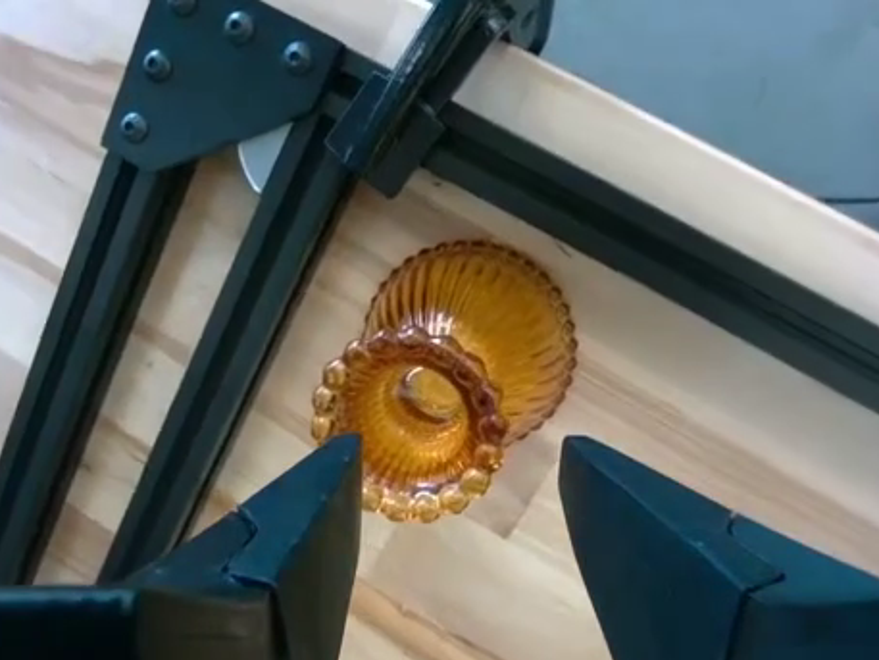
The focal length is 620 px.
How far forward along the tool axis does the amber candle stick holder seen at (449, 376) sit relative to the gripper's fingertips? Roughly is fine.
16 millimeters
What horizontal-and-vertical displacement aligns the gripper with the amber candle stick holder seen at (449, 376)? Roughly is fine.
2 millimeters to the left / 10 millimeters up
